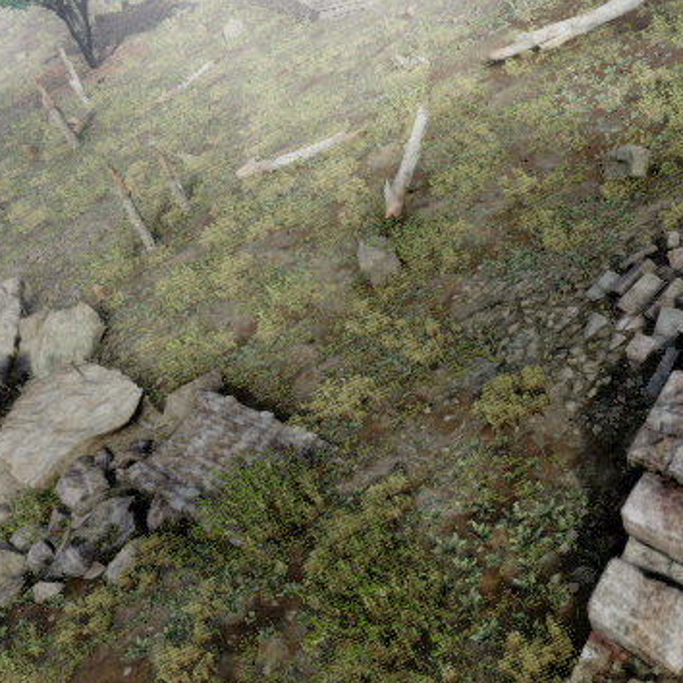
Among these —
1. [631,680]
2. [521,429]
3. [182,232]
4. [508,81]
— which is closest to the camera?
[631,680]

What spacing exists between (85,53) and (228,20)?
28.2 feet

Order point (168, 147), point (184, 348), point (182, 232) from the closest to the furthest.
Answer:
point (184, 348), point (182, 232), point (168, 147)

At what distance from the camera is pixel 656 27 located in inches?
557

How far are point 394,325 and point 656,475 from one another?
20.7ft

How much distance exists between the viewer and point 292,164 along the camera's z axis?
694 inches

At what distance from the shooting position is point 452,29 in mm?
19181

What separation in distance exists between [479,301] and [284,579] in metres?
5.71

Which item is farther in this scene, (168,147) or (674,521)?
(168,147)

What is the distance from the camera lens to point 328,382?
10741mm

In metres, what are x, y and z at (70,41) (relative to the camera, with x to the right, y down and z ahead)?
(-17.23, -19.40, 41.88)

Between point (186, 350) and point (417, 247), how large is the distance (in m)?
5.23

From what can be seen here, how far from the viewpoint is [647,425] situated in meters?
6.17

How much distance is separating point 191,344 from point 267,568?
656cm

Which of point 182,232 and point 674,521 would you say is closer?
point 674,521

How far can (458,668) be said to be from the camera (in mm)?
6377

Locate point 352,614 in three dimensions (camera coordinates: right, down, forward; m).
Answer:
(0.15, 3.04, 6.92)

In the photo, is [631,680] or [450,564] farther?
[450,564]

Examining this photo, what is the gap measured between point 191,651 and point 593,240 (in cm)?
902

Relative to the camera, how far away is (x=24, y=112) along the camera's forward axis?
118ft

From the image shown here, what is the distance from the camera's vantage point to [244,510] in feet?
27.8

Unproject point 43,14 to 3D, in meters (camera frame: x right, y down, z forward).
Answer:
(-24.52, -27.34, 54.38)

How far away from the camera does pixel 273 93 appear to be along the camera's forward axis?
75.2ft
